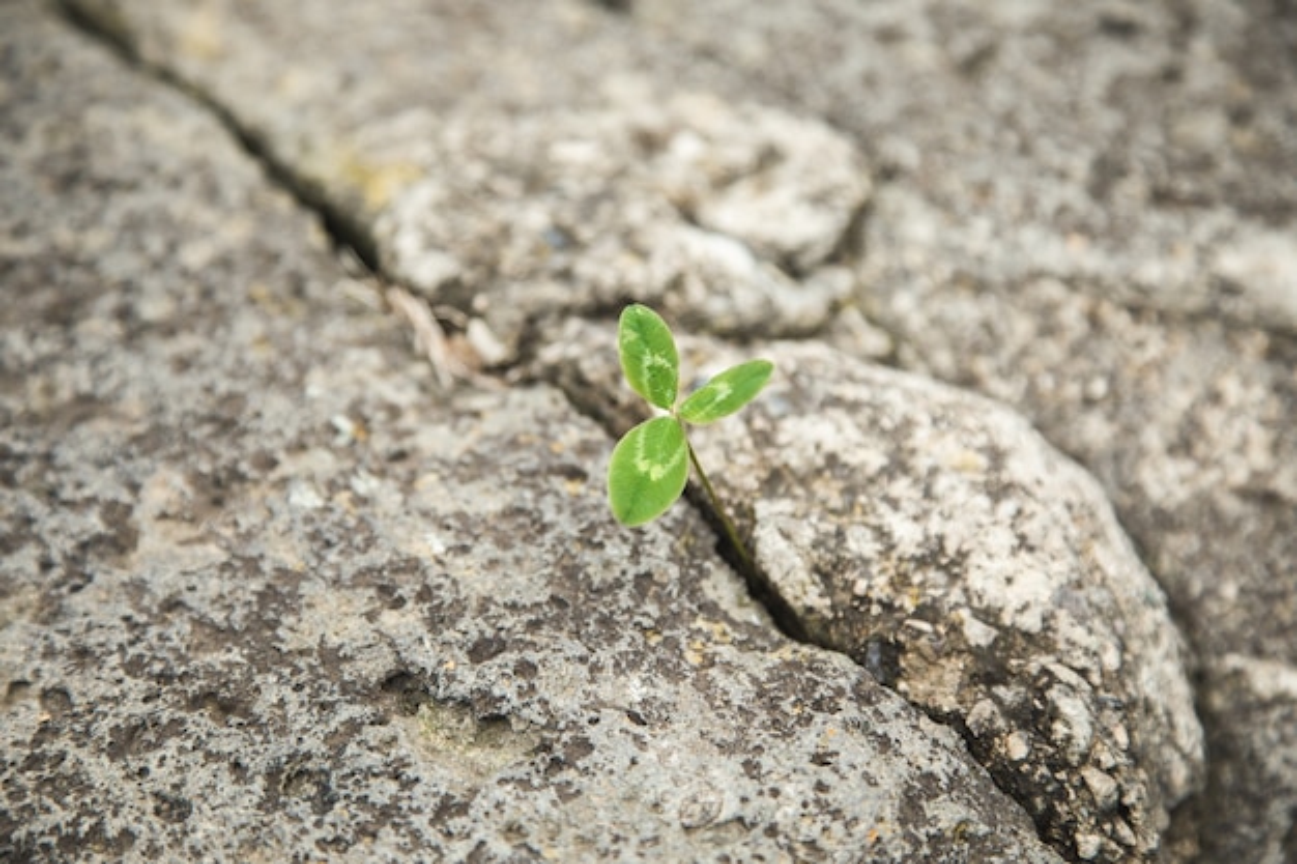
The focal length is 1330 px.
the small green sprout at pixel (666, 436) depth (from camera) = 0.206 m
depth of the plant stem at pixel (719, 510) = 0.215 m
depth to the green leaf at pixel (647, 471) = 0.202 m
the spot at (177, 641) range from camera = 0.204 m
the spot at (852, 467) depth (from camera) = 0.223 m
straight-line distance the spot at (1010, 674) to the small green sprout at pixel (666, 436) = 0.065 m
